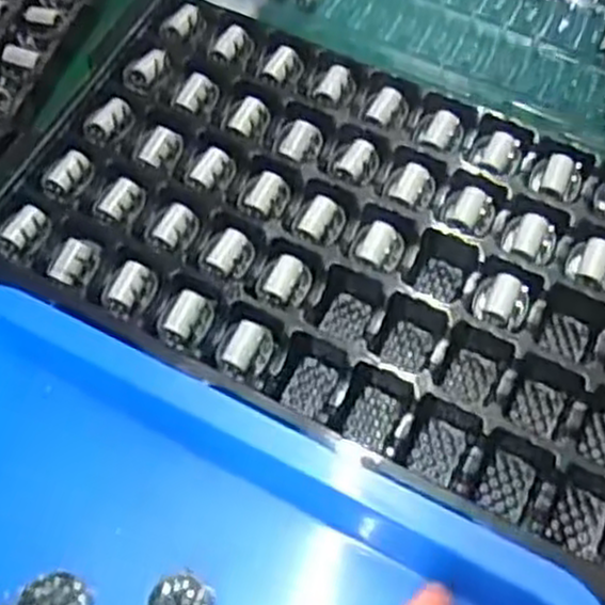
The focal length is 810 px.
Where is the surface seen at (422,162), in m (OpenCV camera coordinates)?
(0.062, -0.073, 0.414)

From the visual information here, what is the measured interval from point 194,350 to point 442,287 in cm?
12.7

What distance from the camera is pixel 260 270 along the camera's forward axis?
400 mm

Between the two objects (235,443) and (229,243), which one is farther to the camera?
(229,243)

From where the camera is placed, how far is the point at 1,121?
451 mm

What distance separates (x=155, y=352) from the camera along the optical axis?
0.38 m

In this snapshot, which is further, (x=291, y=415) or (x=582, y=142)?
(x=582, y=142)

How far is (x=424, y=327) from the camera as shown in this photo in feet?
1.32

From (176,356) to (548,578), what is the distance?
0.18 metres

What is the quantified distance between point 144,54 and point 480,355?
24.5 cm

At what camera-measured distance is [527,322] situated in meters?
0.38

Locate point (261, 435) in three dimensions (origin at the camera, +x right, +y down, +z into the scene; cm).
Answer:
(-1.7, 5.5, 35.7)

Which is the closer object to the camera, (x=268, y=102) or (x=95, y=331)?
(x=95, y=331)

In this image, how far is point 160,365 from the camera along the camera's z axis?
37.0cm

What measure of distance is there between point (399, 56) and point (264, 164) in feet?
0.35

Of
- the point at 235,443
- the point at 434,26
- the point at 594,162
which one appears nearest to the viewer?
the point at 235,443

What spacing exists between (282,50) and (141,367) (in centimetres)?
19.3

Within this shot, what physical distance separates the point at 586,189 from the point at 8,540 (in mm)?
341

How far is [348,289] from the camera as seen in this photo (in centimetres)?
40.8

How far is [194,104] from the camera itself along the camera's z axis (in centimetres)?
43.4

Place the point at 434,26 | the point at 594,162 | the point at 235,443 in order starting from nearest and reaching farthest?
the point at 235,443, the point at 594,162, the point at 434,26

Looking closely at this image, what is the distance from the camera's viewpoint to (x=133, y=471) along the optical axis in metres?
0.45

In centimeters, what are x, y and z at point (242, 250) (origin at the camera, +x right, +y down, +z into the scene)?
(-3.0, -2.7, 41.1)
